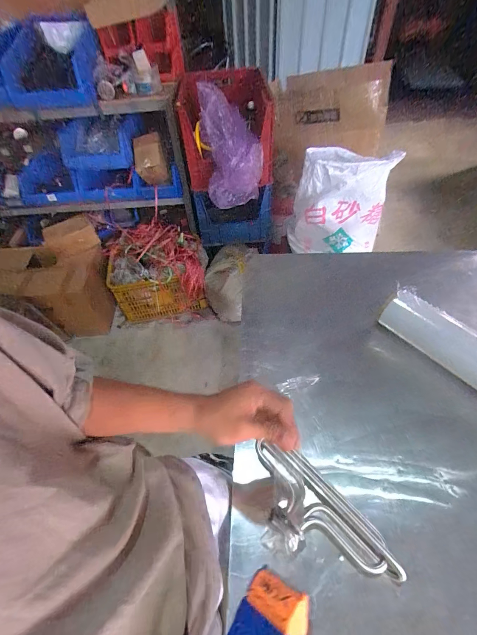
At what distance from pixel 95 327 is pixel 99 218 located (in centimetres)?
68.4

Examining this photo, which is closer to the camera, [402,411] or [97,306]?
[402,411]

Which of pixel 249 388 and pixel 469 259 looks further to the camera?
pixel 469 259

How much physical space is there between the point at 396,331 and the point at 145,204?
1.48 metres

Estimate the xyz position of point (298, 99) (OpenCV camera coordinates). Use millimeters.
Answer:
(324, -1187, 1633)

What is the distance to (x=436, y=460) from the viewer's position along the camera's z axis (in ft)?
1.97

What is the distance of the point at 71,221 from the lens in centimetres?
181.3

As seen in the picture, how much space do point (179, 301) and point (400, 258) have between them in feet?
4.10

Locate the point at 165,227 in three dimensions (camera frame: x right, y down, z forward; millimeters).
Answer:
(-430, -527, 1764)

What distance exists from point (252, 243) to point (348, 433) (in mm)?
1407

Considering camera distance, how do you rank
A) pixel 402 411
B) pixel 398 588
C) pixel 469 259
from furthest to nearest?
pixel 469 259, pixel 402 411, pixel 398 588

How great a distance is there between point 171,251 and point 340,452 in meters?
1.36

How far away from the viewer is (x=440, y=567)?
502 mm

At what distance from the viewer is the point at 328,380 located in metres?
0.71

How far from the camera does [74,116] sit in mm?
1429

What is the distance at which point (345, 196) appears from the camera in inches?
50.91

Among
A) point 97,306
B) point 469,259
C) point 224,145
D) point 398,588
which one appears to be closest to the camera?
point 398,588

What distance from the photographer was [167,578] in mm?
329

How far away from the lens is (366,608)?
48.0cm

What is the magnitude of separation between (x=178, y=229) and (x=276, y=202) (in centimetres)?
57.3

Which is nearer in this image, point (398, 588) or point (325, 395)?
point (398, 588)

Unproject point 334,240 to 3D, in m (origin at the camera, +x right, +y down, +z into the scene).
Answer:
(0.468, -0.376, 1.467)

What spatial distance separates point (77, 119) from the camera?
1462mm
